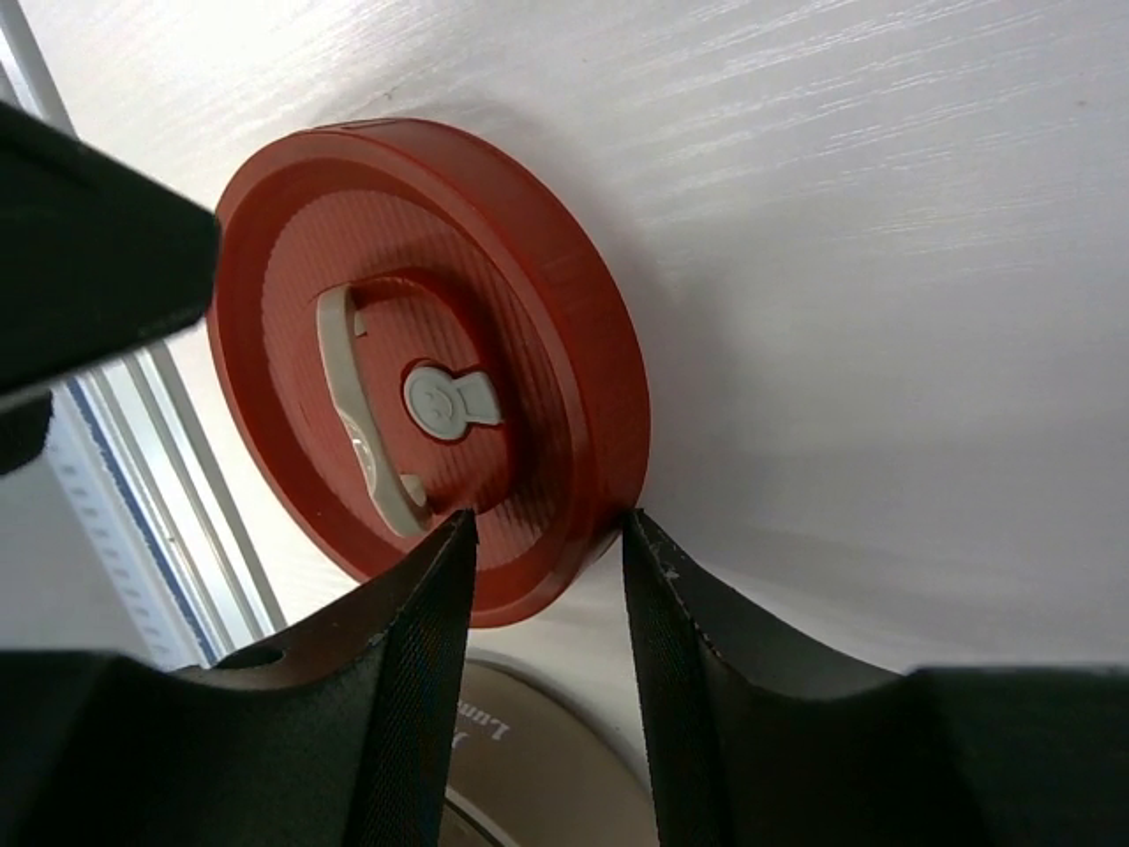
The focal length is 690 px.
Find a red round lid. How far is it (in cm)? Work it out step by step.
Position in the image: (426, 348)
Edge pixels: (293, 134), (565, 587)
Size in pixels = sqrt((565 - 293)^2 + (587 - 134)^2) = 528 px
Real size ≈ 10.2 cm
Distance from the camera = focal length * real size / size in pixels = 690 * 10.2 / 528 = 13.3 cm
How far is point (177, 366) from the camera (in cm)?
23.1
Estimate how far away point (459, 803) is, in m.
0.15
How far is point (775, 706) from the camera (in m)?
0.05
